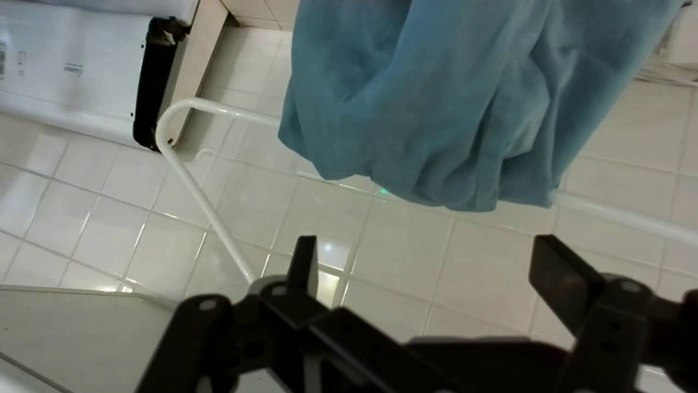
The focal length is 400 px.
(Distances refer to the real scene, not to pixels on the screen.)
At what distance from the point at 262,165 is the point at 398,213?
0.216m

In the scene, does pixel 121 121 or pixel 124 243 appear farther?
pixel 124 243

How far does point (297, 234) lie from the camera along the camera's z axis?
1.811 feet

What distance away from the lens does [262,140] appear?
1.972ft

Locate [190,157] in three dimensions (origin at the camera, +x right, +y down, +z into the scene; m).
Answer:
(-0.255, -0.066, 0.629)

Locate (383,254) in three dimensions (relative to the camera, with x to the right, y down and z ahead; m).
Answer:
(0.041, 0.070, 0.515)

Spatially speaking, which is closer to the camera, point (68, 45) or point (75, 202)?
point (68, 45)

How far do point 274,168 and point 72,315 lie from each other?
295 millimetres

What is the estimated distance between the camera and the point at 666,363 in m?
0.115

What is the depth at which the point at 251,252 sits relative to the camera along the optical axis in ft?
1.848

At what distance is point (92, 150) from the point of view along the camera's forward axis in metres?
0.685

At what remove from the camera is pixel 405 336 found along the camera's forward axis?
19.12 inches

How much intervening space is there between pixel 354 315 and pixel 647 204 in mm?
486

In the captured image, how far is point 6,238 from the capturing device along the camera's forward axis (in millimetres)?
686

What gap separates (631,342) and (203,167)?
2.005 ft

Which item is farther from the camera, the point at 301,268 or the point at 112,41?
the point at 112,41

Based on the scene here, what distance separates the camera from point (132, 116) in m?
0.545

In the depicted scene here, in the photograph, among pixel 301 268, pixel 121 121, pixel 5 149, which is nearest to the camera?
pixel 301 268

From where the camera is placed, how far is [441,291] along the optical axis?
0.487 m

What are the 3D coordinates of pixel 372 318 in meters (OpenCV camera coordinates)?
(0.025, 0.149, 0.500)

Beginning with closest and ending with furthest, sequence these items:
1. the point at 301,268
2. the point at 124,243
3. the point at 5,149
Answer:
the point at 301,268 → the point at 124,243 → the point at 5,149

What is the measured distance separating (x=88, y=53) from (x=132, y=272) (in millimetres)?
325

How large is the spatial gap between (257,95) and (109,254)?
33.8cm
